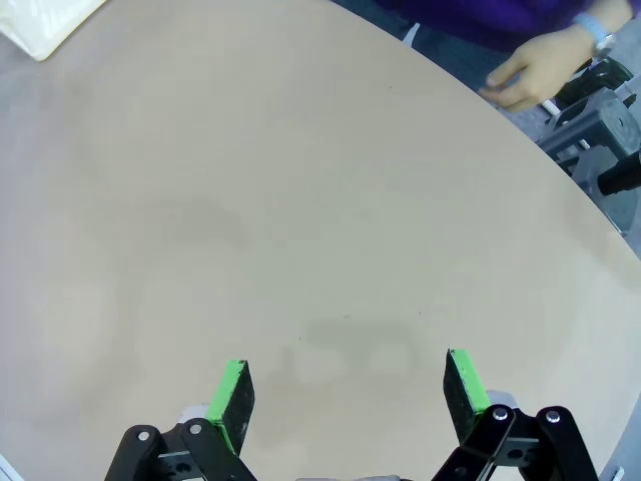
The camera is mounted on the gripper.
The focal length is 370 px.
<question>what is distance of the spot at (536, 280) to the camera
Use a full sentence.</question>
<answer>As far as I can tell, the spot at (536, 280) is 0.265 metres from the camera.</answer>
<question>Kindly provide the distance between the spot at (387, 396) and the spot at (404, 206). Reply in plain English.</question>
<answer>Straight-line distance, the spot at (387, 396) to the spot at (404, 206): 0.144 metres.</answer>
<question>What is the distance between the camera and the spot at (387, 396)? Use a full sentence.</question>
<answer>The z-distance from the camera to the spot at (387, 396) is 0.251 metres.</answer>
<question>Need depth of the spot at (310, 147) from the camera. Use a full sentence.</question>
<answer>In camera coordinates, the spot at (310, 147) has a depth of 0.284 metres.</answer>
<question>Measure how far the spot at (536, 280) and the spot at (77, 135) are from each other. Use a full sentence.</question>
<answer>The straight-line distance between the spot at (536, 280) and the spot at (77, 135) is 0.435 metres.</answer>
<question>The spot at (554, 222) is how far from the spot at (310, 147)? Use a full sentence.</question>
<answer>Between the spot at (310, 147) and the spot at (554, 222), the distance is 0.222 metres.</answer>
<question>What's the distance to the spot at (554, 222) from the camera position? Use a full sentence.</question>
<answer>The z-distance from the camera to the spot at (554, 222) is 0.273 metres.</answer>
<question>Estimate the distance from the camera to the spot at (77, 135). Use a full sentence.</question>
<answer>Seen from the camera, the spot at (77, 135) lies at a depth of 0.288 metres.</answer>
